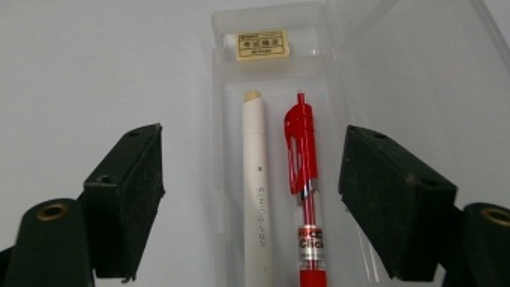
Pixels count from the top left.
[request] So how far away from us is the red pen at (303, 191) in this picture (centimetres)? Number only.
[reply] 16.3
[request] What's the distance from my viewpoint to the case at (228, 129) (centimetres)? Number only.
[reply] 19.4
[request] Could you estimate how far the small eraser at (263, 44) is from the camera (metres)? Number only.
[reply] 0.205
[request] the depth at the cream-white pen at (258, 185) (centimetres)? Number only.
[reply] 16.8
